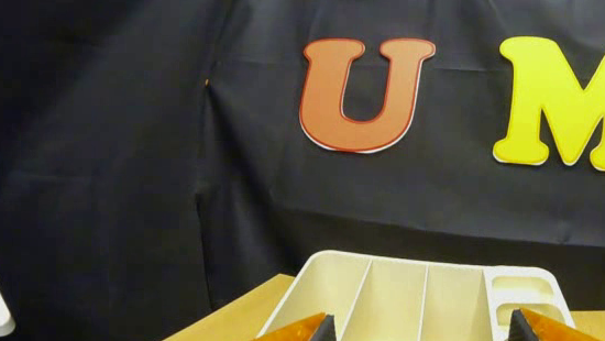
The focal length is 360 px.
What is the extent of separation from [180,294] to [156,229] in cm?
20.9

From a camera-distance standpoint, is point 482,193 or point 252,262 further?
point 252,262

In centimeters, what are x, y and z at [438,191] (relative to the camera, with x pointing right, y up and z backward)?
(26.0, -4.8, -63.3)

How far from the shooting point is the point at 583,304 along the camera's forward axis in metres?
0.49

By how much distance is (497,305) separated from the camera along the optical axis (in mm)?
322

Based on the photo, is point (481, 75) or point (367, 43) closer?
point (481, 75)

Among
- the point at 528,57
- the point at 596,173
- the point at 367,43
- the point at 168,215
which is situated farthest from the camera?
the point at 168,215

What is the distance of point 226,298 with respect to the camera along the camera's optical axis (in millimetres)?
905

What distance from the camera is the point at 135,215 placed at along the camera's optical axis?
2.515 feet

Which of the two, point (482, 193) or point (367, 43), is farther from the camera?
point (367, 43)

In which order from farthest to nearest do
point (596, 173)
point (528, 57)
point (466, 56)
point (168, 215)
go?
point (168, 215) > point (466, 56) > point (528, 57) > point (596, 173)

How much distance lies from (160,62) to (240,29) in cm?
22.9

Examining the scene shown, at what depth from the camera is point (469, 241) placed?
0.60 meters

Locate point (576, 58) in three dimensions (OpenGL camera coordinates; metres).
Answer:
(0.507, 0.259, -0.486)

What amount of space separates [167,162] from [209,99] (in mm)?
205

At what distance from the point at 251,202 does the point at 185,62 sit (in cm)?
42.5

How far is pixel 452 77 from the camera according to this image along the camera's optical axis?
625mm

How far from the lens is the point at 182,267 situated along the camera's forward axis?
0.86 meters

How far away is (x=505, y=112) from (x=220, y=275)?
0.83 metres

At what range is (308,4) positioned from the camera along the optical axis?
79.3 centimetres

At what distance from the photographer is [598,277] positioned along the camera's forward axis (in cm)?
47.0

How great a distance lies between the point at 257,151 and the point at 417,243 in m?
0.43

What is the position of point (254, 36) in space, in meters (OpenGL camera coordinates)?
(-0.143, 0.372, -0.825)
